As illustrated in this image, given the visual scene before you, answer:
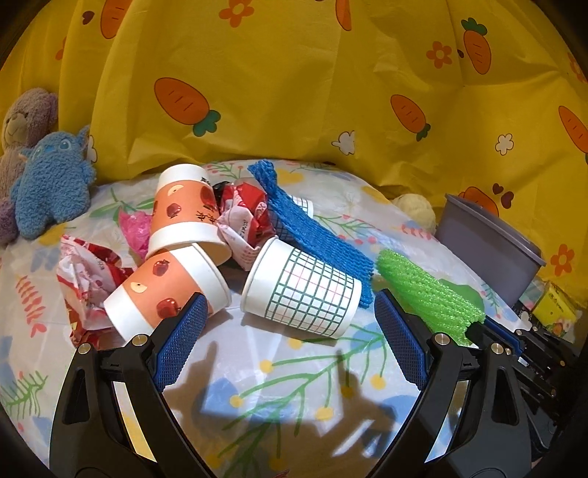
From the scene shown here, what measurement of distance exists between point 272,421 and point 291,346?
64mm

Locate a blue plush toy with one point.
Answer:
(51,183)

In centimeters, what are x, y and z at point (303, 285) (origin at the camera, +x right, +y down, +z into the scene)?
(0.8, 3.4, 14.6)

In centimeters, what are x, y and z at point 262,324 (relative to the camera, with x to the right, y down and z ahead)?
(-2.3, 7.4, 17.4)

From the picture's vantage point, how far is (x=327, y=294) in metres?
0.146

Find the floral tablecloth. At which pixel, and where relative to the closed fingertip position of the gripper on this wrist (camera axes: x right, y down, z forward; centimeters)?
(294, 385), offset (0.2, 7.1, 0.0)

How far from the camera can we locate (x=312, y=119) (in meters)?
0.391

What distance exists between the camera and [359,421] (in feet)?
0.357

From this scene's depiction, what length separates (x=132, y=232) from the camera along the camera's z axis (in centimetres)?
18.0

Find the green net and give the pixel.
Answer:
(426,290)

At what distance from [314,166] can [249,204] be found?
0.360 m

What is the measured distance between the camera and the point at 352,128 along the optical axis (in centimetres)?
42.1

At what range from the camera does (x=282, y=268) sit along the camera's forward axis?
0.490 ft

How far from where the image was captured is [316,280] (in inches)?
5.89

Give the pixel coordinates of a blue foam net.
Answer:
(312, 235)

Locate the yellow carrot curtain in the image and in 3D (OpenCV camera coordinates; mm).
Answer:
[294,92], at (6, -261, 353)

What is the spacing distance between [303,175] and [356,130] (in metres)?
0.165

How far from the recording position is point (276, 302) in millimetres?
144

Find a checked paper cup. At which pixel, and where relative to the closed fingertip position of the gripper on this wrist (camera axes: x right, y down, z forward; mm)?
(308,290), offset (12, 2, 15)

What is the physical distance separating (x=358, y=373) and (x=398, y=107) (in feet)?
1.970

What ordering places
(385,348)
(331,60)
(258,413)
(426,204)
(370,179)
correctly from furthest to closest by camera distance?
(370,179)
(426,204)
(331,60)
(385,348)
(258,413)

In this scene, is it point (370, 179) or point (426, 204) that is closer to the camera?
point (426, 204)

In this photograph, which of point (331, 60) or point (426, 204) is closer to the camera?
point (331, 60)
